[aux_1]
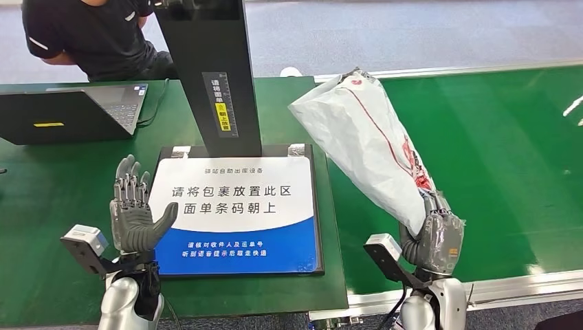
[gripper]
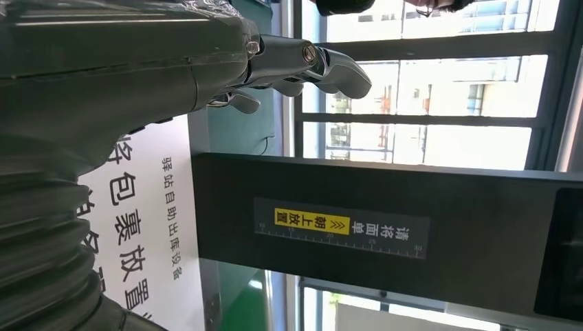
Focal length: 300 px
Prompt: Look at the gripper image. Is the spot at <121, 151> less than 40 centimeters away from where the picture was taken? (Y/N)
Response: Y

